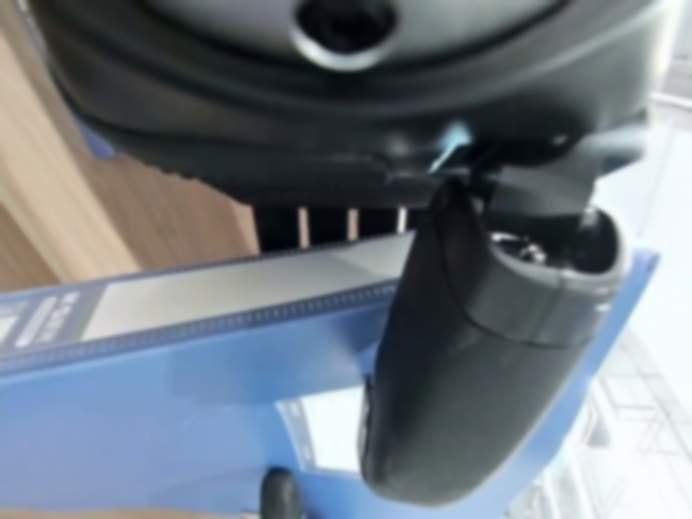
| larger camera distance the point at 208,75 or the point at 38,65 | point at 38,65 |
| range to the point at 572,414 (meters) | 0.134 |
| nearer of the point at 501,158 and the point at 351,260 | point at 501,158 |
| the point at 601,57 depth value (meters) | 0.045 |
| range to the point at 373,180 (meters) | 0.065 |
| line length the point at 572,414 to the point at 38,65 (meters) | 0.607 |
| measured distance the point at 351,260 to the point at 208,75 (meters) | 0.067 |
